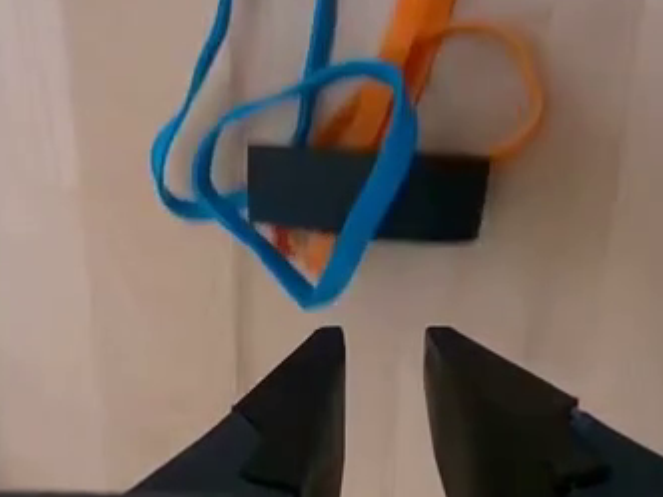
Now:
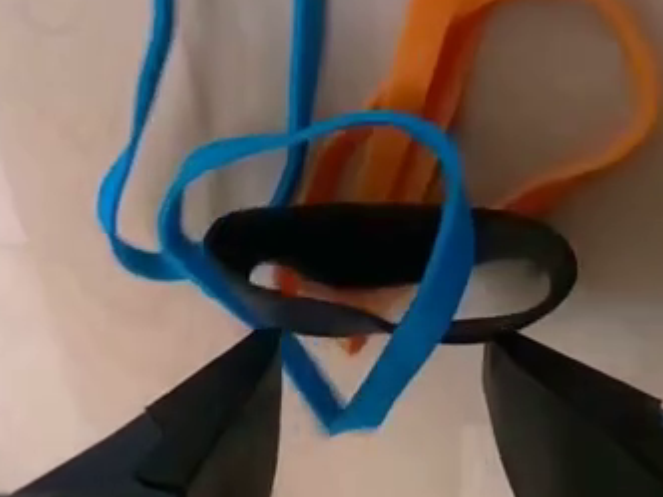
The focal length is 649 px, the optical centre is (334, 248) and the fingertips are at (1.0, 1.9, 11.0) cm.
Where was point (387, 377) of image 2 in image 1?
[340, 265]
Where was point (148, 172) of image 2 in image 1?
[190, 134]
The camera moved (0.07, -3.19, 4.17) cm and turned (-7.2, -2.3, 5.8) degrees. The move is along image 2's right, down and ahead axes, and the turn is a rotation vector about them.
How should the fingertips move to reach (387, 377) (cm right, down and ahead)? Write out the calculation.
Same point in image 1: (340, 265)
Lens distortion: small
Without the rotation = (340, 265) rotated by (7.2, 2.3, -5.8) degrees = (364, 181)
Disparity in y = 181 - 377 = -196 px
Pixels from centre = 181 - 248 = -67 px
Depth = (focal length * move down - pixels from centre * move ahead) / disparity = (649 * (-3.19) - (-67) * 4.17) / (-196) = (-2070.31 - (-279.39)) / (-196) = -1790.92 / (-196) = 9.1 cm
Right of the camera = (x - centre x) * depth / focal length = (387 - 334) * 9.1 / 649 = 0.7 cm
Down from the camera = (y - centre y) * depth / focal length = (377 - 248) * 9.1 / 649 = 1.8 cm
From the fingertips = (right, down, depth) - fingertips = (0.7, 1.8, 9.1) - (1.0, 1.9, 11.0) = (-0.3, -0.1, -1.9) cm
Would the fingertips close on that exact spot? yes
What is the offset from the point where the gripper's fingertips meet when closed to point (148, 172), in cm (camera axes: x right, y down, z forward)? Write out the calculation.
Same point in image 1: (190, 134)
Lens distortion: small
Without the rotation = (190, 134) rotated by (7.2, 2.3, -5.8) degrees = (198, 63)
Disparity in y = 63 - 172 = -109 px
Pixels from centre = 63 - 248 = -185 px
Depth = (focal length * move down - pixels from centre * move ahead) / disparity = (649 * (-3.19) - (-185) * 4.17) / (-109) = (-2070.31 - (-771.45)) / (-109) = -1298.86 / (-109) = 11.9 cm
Right of the camera = (x - centre x) * depth / focal length = (148 - 334) * 11.9 / 649 = -3.4 cm
Down from the camera = (y - centre y) * depth / focal length = (172 - 248) * 11.9 / 649 = -1.4 cm
From the fingertips = (right, down, depth) - fingertips = (-3.4, -1.4, 11.9) - (1.0, 1.9, 11.0) = (-4.4, -3.3, 0.9) cm
Would the fingertips close on that exact spot? no
